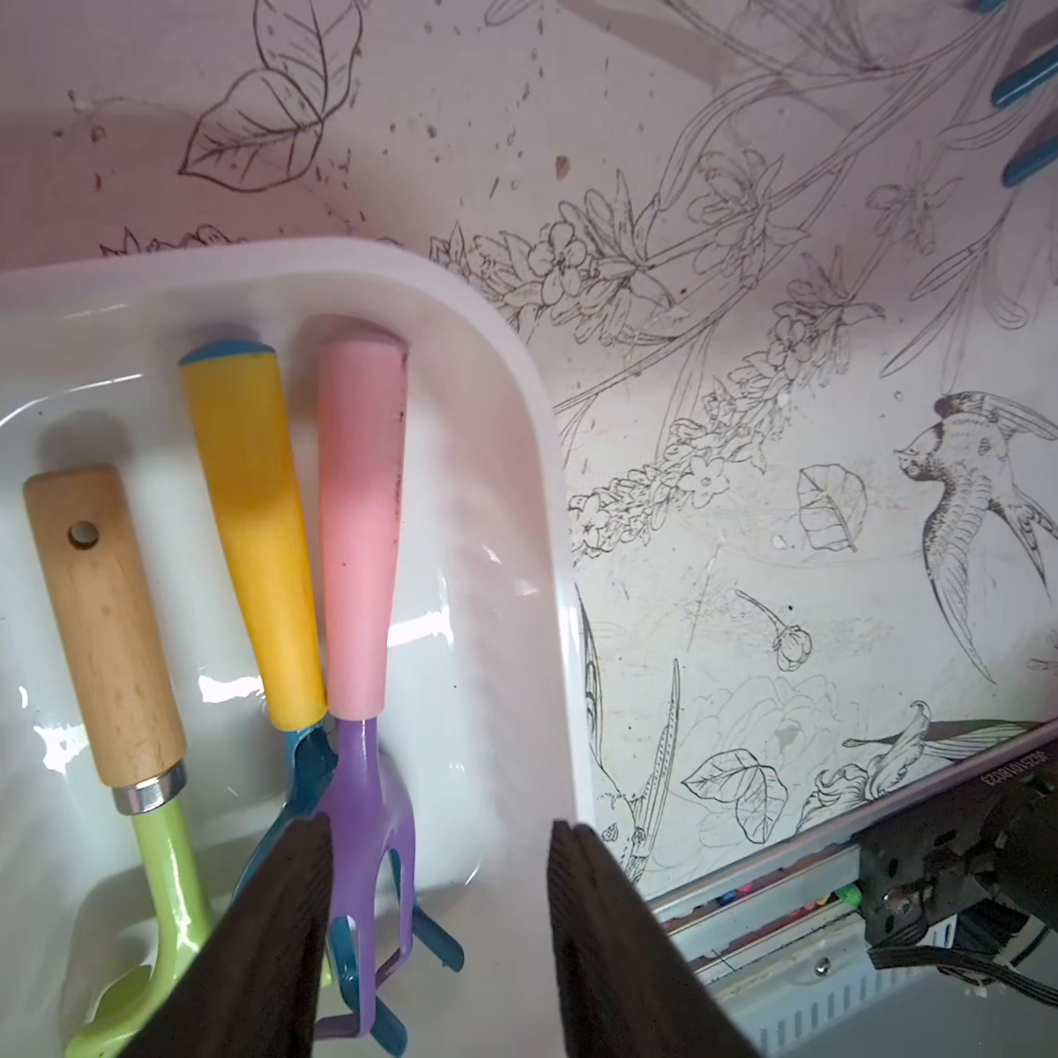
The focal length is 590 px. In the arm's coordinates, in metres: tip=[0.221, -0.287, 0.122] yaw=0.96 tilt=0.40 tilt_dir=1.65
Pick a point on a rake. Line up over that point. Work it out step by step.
Rake: at (358, 549)
Spot straight below the gripper: (362, 654)
Error right in the image ≈ -0.001 m
Error up in the image ≈ 0.029 m
Image right, in the arm's axes = (cos(yaw), sin(yaw)) = (cos(0.96), sin(0.96)) = (0.574, 0.819)
Image up, in the arm's axes = (-sin(yaw), cos(yaw)) = (-0.819, 0.574)
Move = error right × image right + error up × image up = -0.001 × (0.574, 0.819) + 0.029 × (-0.819, 0.574) = (-0.024, 0.016) m
New position = tip + move = (0.221, -0.287) + (-0.024, 0.016) = (0.197, -0.271) m
Length of the move = √((-0.024)² + 0.016²) = 0.029 m
Already lined up (within 0.02 m)? 0.029 ≥ 0.02, so no
